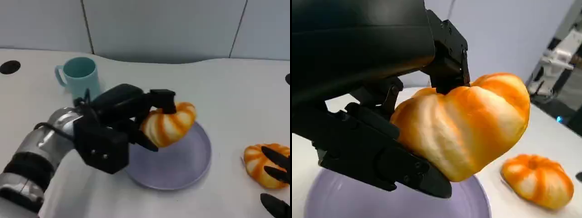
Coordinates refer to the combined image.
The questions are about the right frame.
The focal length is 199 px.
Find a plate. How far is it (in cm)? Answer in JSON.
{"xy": [350, 208], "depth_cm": 20.8}
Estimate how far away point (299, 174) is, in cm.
23.1
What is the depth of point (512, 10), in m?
0.508
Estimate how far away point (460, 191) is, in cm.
25.7
